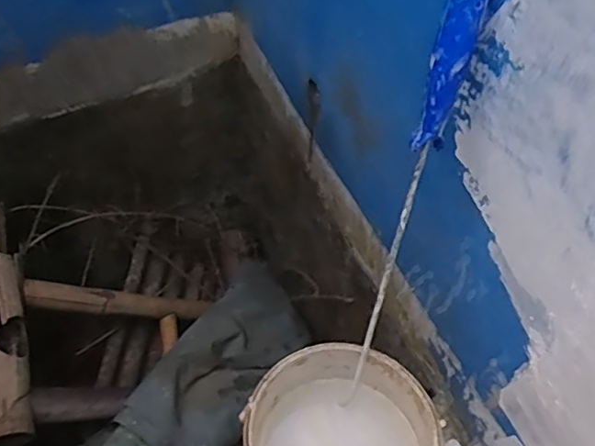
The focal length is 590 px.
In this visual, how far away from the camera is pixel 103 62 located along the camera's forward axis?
1068mm

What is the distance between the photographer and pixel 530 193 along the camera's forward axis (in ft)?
1.483

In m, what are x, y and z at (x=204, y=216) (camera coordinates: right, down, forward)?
(-0.233, -0.017, 1.468)

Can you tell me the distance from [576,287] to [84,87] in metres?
0.936

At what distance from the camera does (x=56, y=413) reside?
3.110ft

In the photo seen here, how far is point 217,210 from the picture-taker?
1517 millimetres

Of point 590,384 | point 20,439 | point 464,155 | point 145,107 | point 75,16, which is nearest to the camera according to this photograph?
point 590,384

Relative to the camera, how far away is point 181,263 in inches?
59.85

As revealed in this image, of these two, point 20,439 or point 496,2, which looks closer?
point 496,2

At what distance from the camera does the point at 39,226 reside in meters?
1.128

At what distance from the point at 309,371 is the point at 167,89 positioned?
737 millimetres

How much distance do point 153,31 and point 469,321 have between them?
76.8cm

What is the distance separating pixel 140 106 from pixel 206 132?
17.3 cm

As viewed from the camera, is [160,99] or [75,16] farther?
[160,99]

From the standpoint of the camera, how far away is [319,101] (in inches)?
33.20

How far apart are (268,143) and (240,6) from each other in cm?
37.1

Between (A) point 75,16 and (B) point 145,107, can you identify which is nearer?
(A) point 75,16

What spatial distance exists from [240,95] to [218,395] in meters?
0.622

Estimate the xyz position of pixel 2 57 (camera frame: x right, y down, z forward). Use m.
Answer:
(-0.507, -0.284, 0.998)

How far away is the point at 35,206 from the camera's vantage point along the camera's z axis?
4.035ft

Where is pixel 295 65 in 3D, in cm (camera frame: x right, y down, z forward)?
(-0.4, -23.6, 90.4)

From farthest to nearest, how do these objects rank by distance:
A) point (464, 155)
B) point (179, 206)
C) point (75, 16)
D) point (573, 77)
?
point (179, 206), point (75, 16), point (464, 155), point (573, 77)

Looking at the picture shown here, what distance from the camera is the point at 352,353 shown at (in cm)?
61.3
